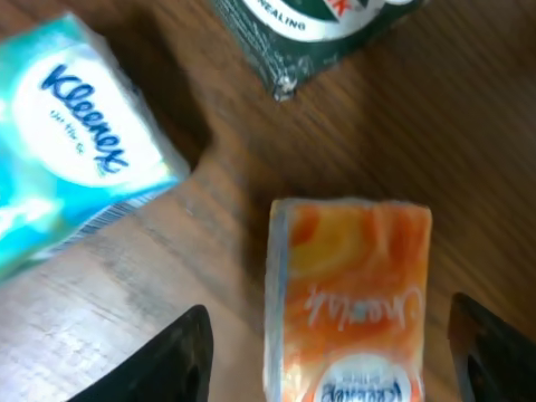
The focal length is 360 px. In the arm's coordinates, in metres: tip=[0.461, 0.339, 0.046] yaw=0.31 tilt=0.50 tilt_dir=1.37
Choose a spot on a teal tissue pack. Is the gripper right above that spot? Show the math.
Teal tissue pack: at (50, 145)
Where the gripper would land: (308, 314)
Offset right in the image ≈ -0.069 m
Offset up in the image ≈ 0.048 m
Image right, in the arm's axes = (cos(yaw), sin(yaw)) = (cos(0.31), sin(0.31)) = (0.952, 0.305)
Image up, in the arm's axes = (-sin(yaw), cos(yaw)) = (-0.305, 0.952)
Move = offset right × image right + offset up × image up = -0.069 × (0.952, 0.305) + 0.048 × (-0.305, 0.952) = (-0.080, 0.025) m
New position = tip + move = (0.461, 0.339) + (-0.080, 0.025) = (0.381, 0.364) m
Length of the move = √((-0.080)² + 0.025²) = 0.084 m
Lined up (within 0.02 m)? 0.084 ≥ 0.02, so no
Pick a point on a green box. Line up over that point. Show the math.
Green box: at (315, 27)
Where the gripper would land: (308, 314)
Offset right in the image ≈ 0.002 m
Offset up in the image ≈ 0.090 m
Image right, in the arm's axes = (cos(yaw), sin(yaw)) = (cos(0.31), sin(0.31)) = (0.952, 0.305)
Image up, in the arm's axes = (-sin(yaw), cos(yaw)) = (-0.305, 0.952)
Move = offset right × image right + offset up × image up = 0.002 × (0.952, 0.305) + 0.090 × (-0.305, 0.952) = (-0.026, 0.086) m
New position = tip + move = (0.461, 0.339) + (-0.026, 0.086) = (0.435, 0.425) m
Length of the move = √((-0.026)² + 0.086²) = 0.090 m
Lined up before the move (within 0.02 m)? 0.090 ≥ 0.02, so no
